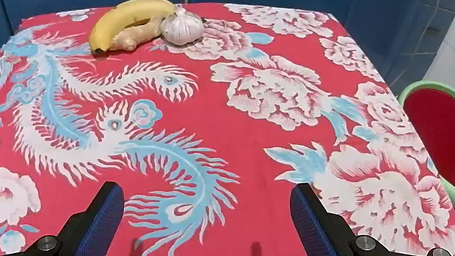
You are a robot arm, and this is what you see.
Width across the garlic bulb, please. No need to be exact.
5 cm or so.

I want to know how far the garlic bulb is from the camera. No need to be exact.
Roughly 33 cm from the viewpoint.

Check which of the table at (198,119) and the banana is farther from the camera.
The banana lies farther out.

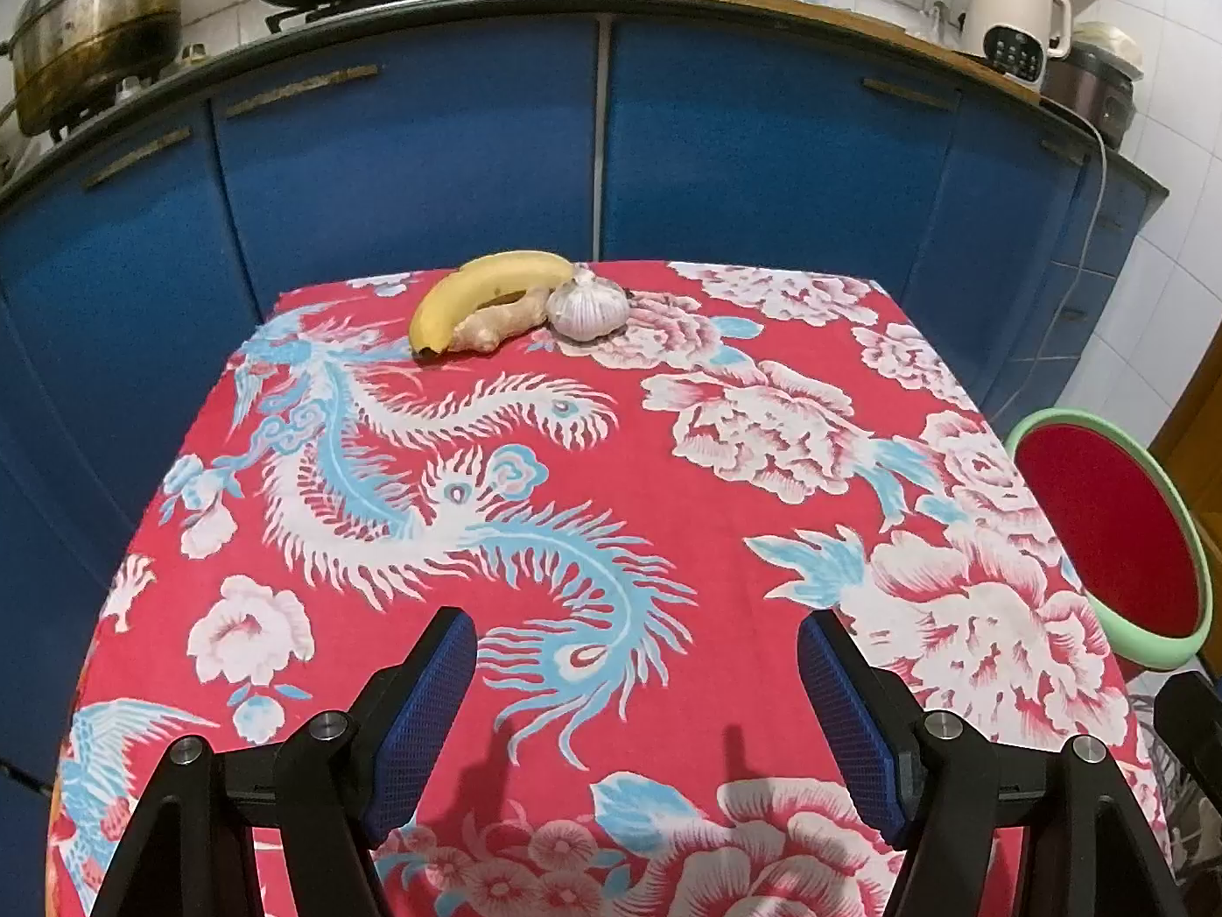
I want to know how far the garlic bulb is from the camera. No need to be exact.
Roughly 34 cm from the viewpoint.

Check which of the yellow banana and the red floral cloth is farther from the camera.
The yellow banana lies farther out.

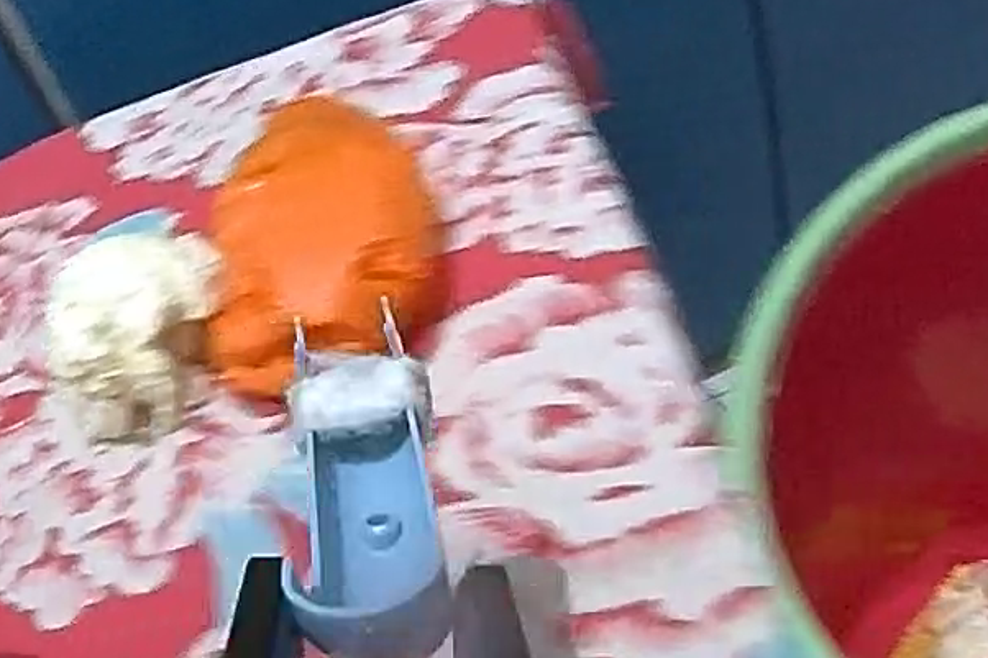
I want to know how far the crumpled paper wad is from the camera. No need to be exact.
Roughly 28 cm from the viewpoint.

